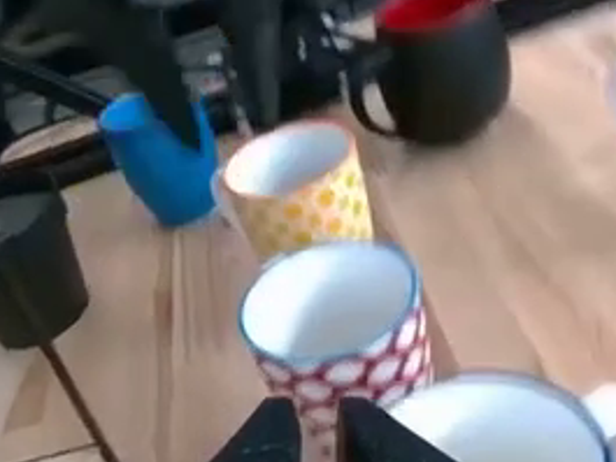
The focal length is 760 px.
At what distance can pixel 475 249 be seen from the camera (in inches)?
20.57

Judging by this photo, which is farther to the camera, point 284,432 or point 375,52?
point 375,52

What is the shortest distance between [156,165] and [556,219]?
0.996 ft

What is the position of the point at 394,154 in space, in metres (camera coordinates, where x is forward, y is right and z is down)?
(0.655, 0.071, -0.063)

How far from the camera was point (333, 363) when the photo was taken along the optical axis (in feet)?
1.035

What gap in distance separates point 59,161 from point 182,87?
21.21 inches

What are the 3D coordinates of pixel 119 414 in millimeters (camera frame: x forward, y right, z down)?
(477, -123, 119)

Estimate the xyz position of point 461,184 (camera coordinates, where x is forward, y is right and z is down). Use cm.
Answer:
(59.1, 11.5, -3.4)

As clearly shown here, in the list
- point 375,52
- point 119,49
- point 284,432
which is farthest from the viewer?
point 375,52

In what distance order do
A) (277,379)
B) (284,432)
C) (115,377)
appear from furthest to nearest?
(115,377) > (277,379) > (284,432)

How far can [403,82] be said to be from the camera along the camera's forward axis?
602 mm

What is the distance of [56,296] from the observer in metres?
0.551

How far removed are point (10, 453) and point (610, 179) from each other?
0.447 meters

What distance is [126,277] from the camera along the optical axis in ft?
1.992

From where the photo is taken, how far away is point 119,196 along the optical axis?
2.410 ft

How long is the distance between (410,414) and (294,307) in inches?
4.50

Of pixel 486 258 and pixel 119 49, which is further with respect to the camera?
pixel 486 258

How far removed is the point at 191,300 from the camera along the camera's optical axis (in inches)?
22.02

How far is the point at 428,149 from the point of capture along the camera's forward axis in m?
0.646

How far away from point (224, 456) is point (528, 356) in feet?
1.233

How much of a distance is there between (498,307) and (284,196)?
0.488ft

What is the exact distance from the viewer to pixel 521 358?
43.0cm

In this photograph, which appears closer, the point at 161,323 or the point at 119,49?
the point at 119,49
